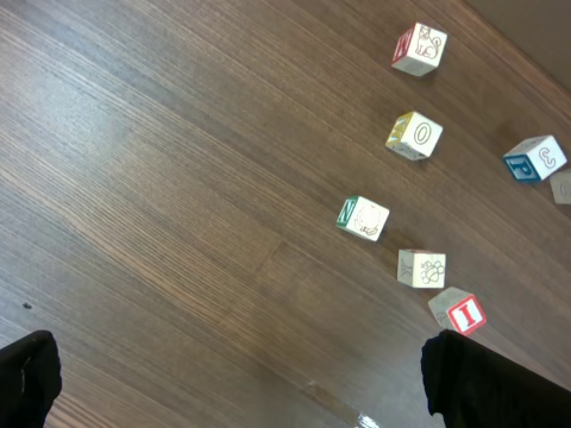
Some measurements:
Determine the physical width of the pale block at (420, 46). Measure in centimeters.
3.9 centimeters
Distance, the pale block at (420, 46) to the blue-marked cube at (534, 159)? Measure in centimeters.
14.6 centimeters
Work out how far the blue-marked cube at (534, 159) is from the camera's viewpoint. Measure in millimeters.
345 millimeters
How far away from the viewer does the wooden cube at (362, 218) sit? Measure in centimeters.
32.8 centimeters
